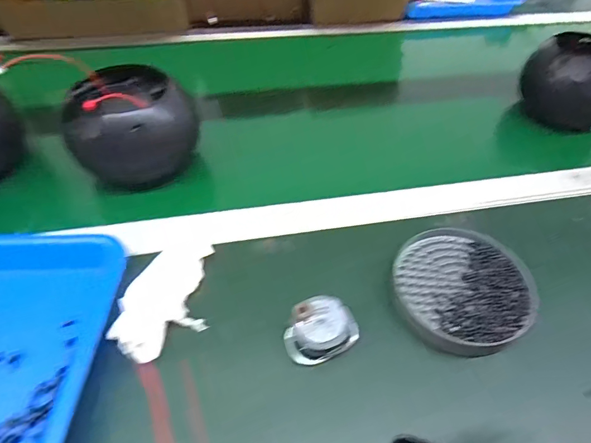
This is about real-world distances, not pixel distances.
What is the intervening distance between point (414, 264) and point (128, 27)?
2.169ft

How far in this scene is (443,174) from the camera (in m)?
0.721

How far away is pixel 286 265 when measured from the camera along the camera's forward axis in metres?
0.383

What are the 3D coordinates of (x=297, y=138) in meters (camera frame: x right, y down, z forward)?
(0.005, -0.187, 0.898)

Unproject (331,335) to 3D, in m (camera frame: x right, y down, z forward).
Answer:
(0.027, 0.083, 0.286)

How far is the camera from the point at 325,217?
0.394 meters

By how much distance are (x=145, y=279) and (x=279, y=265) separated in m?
0.119

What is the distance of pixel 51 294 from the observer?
329mm

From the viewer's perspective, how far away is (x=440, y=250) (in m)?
0.354

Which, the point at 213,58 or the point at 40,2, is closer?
the point at 40,2

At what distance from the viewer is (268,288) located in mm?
379

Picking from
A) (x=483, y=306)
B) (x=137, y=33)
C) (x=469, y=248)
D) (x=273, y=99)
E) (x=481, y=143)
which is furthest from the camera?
(x=273, y=99)

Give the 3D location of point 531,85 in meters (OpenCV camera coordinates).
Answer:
(0.313, -0.180, 0.506)

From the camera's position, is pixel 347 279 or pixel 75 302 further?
pixel 347 279

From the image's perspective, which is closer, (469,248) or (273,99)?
(469,248)

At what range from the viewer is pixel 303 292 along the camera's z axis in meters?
0.383

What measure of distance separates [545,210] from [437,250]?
23.6cm

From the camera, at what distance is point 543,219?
493mm

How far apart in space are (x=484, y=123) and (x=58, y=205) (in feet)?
1.919

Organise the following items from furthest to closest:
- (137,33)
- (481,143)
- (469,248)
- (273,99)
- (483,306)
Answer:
1. (273,99)
2. (137,33)
3. (481,143)
4. (469,248)
5. (483,306)

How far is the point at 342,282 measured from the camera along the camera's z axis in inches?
15.08

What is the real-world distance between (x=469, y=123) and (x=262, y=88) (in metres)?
0.418

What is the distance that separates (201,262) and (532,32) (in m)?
0.998
